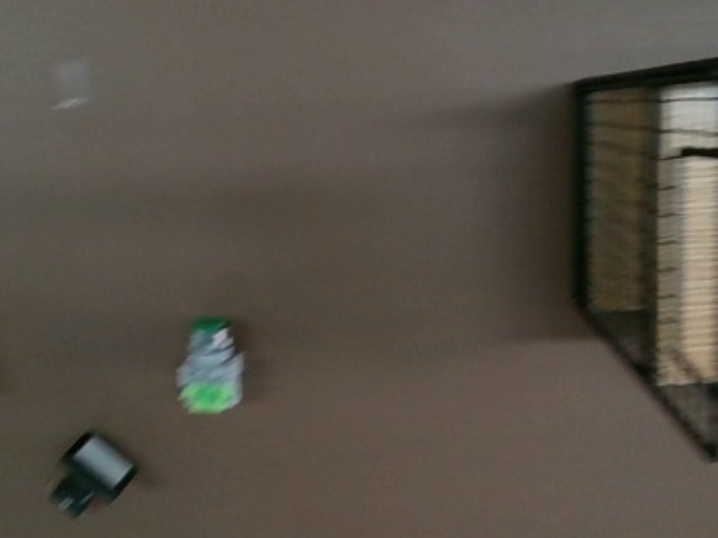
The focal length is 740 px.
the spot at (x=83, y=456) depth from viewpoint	54.9 cm
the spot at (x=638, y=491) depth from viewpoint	55.5 cm
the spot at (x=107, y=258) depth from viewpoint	54.2 cm
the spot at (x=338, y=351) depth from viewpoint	54.7 cm
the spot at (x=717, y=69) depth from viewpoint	29.7 cm
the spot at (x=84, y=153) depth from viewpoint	52.6 cm
